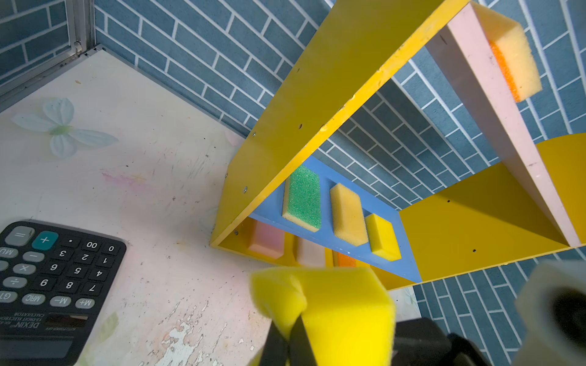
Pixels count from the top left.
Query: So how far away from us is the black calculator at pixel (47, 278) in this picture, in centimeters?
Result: 23.7 centimeters
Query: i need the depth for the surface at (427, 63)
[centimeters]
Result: 45.4 centimeters
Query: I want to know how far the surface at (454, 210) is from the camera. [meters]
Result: 0.513 meters
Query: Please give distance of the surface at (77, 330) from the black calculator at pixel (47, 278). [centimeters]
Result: 6.7 centimeters
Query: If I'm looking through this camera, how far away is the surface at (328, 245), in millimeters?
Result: 375 millimeters
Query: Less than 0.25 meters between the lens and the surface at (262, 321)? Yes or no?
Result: no
